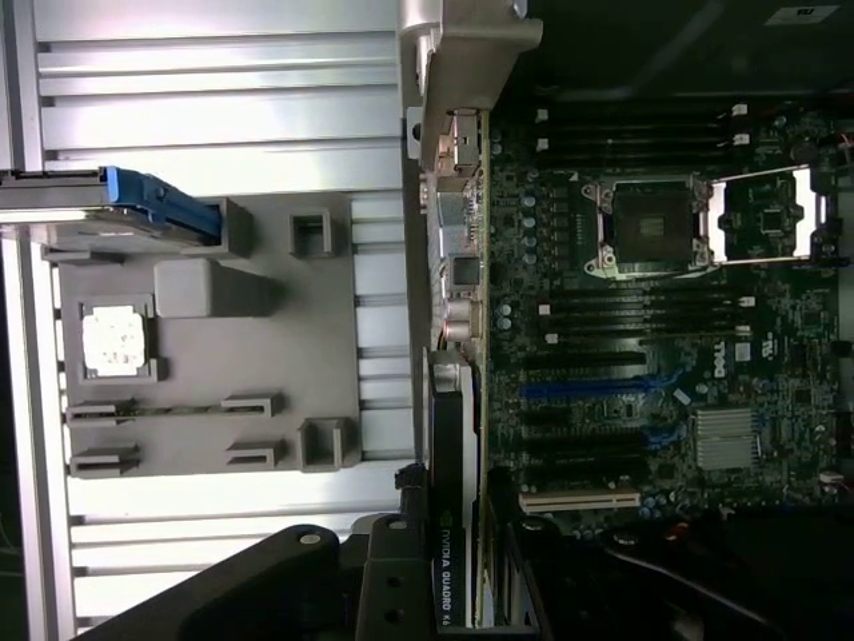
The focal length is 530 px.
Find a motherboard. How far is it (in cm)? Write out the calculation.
Position in the image: (662, 254)
Opposite edges: (651, 106), (665, 515)
Apparent size = sqrt((665 - 651)^2 + (515 - 106)^2) = 409 px
True size: about 30.5 cm
Depth = focal length * true size / apparent size = 530 * 30.5 / 409 = 39.5 cm
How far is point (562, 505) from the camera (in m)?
0.382
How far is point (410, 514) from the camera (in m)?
0.117
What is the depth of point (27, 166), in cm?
39.3
